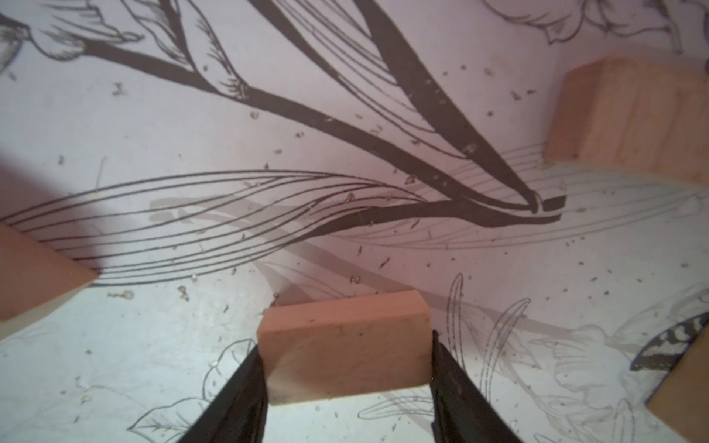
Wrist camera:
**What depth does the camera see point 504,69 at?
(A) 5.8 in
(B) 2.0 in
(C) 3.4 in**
C

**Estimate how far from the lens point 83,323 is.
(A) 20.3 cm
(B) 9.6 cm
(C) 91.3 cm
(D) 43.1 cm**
B

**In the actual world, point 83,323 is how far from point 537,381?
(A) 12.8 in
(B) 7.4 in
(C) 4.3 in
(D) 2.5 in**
B

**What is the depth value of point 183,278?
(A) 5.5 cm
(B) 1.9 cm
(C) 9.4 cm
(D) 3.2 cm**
C

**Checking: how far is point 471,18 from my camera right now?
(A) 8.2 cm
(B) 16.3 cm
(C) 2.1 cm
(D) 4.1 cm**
A

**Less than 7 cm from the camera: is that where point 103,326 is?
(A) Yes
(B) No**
B

